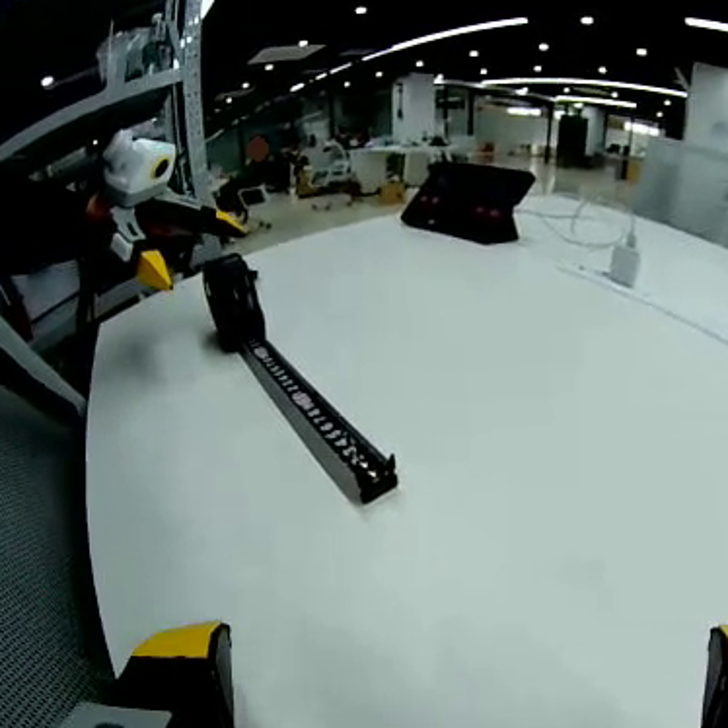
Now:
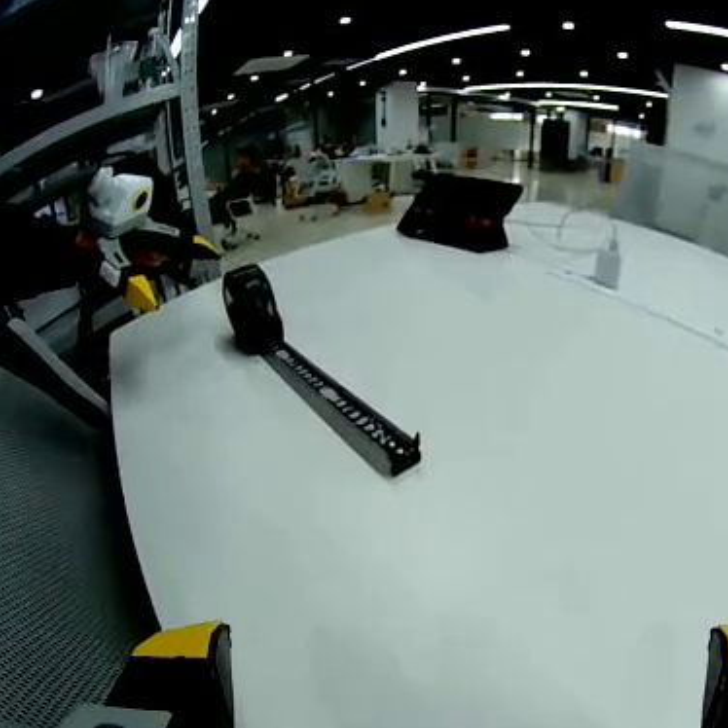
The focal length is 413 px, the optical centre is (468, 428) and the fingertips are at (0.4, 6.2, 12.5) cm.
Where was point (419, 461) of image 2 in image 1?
[395, 486]
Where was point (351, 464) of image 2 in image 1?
[320, 486]
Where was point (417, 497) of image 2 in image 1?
[394, 524]
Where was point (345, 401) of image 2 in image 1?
[318, 410]
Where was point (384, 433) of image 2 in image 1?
[356, 450]
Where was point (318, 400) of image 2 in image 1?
[290, 407]
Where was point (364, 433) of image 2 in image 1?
[335, 450]
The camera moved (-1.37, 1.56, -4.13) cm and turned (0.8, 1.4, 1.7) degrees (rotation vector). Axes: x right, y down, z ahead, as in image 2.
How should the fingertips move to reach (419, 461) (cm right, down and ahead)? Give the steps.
Match in image 1: (395, 486)
Lens distortion: small
With the camera's turn undone = (395, 486) rotated by (-0.8, -1.4, -1.7) degrees = (386, 494)
Parallax in x = 386 - 419 = -33 px
Pixels from centre = 386 - 468 = -82 px
Depth = (focal length × move right - pixels from centre × move ahead) / parallax = (413 × (-1.37) - (-82) × (-4.13)) / (-33) = (-565.81 - 338.66) / (-33) = -904.47 / (-33) = 27.4 cm
Right of the camera = (x - centre x) × depth / focal length = (419 - 468) × 27.4 / 413 = -3.3 cm
Down from the camera = (y - centre y) × depth / focal length = (461 - 428) × 27.4 / 413 = 2.2 cm
From the fingertips = (right, down, depth) - fingertips = (-3.3, 2.2, 27.4) - (0.4, 6.2, 12.5) = (-3.7, -4.0, 14.9) cm
Would the fingertips close on that exact spot? no
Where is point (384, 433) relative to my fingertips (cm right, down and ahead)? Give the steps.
Match in image 1: (356, 450)
Lens distortion: small
With the camera's turn undone = (356, 450) rotated by (-0.8, -1.4, -1.7) degrees = (346, 459)
Parallax in x = 346 - 384 = -38 px
Pixels from centre = 346 - 468 = -122 px
Depth = (focal length × move right - pixels from centre × move ahead) / parallax = (413 × (-1.37) - (-122) × (-4.13)) / (-38) = (-565.81 - 503.86) / (-38) = -1069.67 / (-38) = 28.1 cm
Right of the camera = (x - centre x) × depth / focal length = (384 - 468) × 28.1 / 413 = -5.7 cm
Down from the camera = (y - centre y) × depth / focal length = (433 - 428) × 28.1 / 413 = 0.3 cm
From the fingertips = (right, down, depth) - fingertips = (-5.7, 0.3, 28.1) - (0.4, 6.2, 12.5) = (-6.1, -5.9, 15.6) cm
Would the fingertips close on that exact spot? no
